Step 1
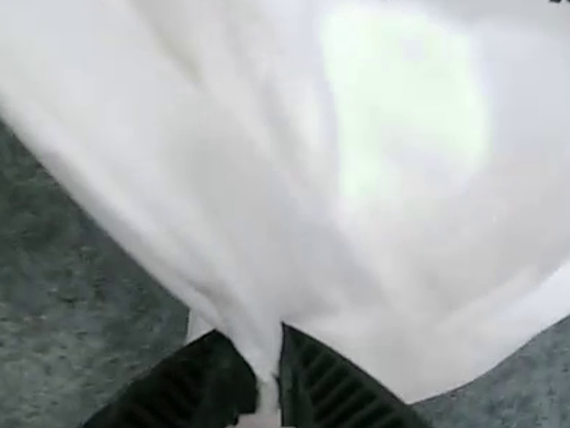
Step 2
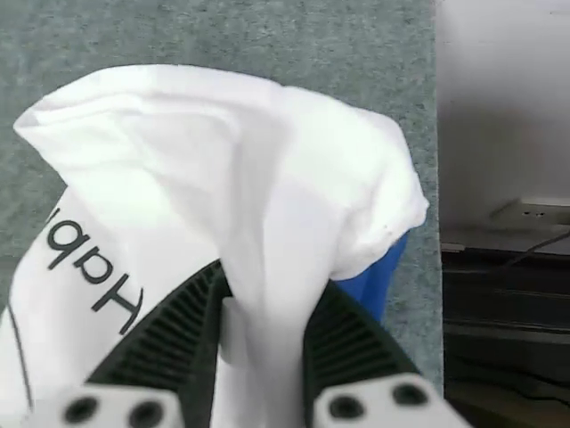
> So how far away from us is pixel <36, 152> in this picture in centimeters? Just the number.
24.1
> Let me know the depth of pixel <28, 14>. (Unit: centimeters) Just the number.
27.4
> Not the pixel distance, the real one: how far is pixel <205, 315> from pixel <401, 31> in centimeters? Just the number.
21.6
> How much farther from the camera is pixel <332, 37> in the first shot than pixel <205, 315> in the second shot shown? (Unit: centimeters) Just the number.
4.1
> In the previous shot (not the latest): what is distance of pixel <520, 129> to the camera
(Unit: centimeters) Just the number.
16.1
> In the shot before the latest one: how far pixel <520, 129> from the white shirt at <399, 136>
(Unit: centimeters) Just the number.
3.1
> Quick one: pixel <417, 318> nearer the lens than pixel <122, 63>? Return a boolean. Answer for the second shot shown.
true
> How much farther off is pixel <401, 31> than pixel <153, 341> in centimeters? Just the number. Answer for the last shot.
15.3
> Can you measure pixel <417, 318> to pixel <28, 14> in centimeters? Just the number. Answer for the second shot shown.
31.2
